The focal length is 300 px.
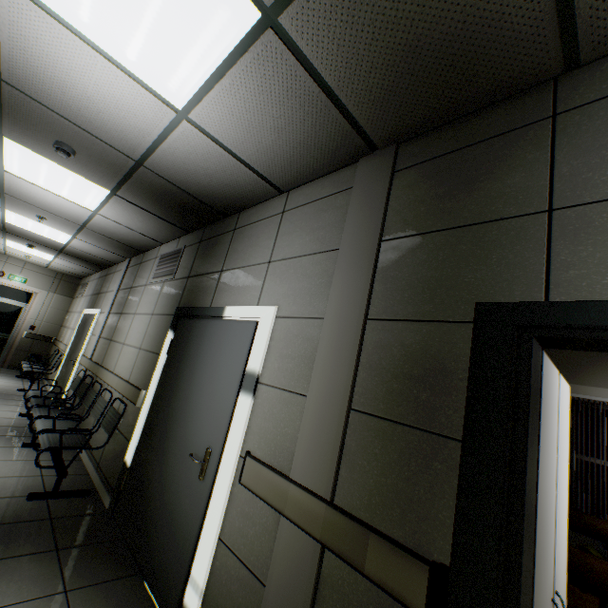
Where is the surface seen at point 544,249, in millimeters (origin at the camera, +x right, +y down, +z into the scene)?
(965, -219, 1218)

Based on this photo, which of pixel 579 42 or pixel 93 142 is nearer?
pixel 579 42

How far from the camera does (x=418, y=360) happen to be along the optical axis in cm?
142

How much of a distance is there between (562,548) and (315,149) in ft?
9.97

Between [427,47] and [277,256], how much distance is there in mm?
1591

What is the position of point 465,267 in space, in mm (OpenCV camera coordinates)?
(751, -170, 1417)

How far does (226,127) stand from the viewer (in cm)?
217

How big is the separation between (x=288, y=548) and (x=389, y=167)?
2.23 metres

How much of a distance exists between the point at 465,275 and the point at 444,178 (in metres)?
0.61

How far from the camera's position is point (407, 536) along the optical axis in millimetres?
1218

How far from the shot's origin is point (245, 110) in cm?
199

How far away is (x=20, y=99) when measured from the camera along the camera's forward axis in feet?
7.81

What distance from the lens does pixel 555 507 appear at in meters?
1.69

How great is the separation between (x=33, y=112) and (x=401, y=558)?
3876 millimetres

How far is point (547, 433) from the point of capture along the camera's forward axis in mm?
1552

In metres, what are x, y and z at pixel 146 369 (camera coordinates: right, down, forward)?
(-1.92, 0.79, 3.71)

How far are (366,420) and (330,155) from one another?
179 centimetres

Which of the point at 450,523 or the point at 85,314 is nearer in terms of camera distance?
the point at 450,523

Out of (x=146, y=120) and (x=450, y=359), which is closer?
(x=450, y=359)

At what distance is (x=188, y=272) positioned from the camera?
12.5ft

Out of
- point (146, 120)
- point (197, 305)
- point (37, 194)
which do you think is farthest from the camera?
point (37, 194)

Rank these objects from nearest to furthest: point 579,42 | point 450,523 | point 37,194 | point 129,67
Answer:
1. point 450,523
2. point 579,42
3. point 129,67
4. point 37,194

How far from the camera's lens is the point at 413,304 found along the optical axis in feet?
5.03
